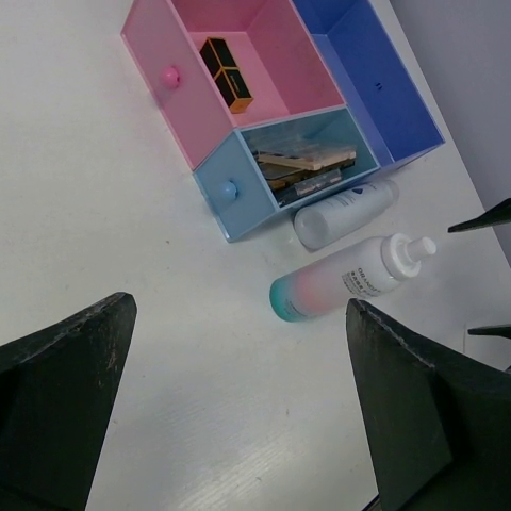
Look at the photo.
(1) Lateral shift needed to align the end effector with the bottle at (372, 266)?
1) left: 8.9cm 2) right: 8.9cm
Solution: 2
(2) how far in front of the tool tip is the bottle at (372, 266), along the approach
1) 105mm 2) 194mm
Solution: 1
